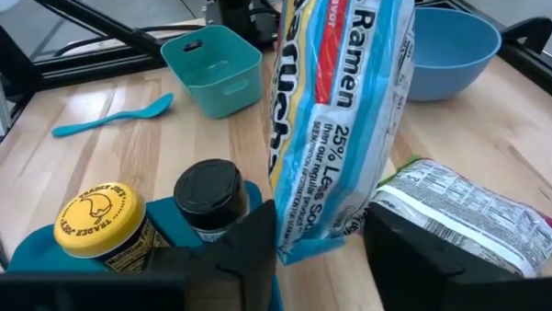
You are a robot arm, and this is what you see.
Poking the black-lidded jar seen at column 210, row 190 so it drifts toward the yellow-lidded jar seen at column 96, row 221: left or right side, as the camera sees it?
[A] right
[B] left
A
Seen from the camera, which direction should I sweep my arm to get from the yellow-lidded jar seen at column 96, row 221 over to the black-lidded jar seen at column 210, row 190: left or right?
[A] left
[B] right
B
